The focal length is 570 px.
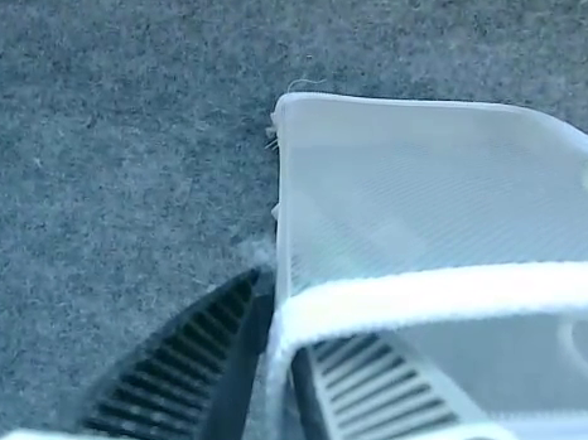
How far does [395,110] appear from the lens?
0.296m

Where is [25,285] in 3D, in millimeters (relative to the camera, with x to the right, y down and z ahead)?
(-140, 34, 300)

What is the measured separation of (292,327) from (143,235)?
8.46 inches

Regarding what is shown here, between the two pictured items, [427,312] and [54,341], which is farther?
[54,341]

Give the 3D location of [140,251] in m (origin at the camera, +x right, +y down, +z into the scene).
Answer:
(-0.081, 0.017, 0.300)

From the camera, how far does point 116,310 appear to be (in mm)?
297

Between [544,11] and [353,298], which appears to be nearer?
[353,298]

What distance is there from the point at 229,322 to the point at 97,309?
20.7 cm

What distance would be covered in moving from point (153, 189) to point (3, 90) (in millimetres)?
102

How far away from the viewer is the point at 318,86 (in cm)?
30.6

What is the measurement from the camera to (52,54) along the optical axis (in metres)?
0.314

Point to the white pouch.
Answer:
(432,202)

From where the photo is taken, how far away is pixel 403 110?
0.297 metres

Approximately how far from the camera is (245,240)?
29.9 centimetres

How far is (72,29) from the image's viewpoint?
12.43 inches

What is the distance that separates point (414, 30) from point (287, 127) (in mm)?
91

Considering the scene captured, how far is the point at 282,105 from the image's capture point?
30.3 cm
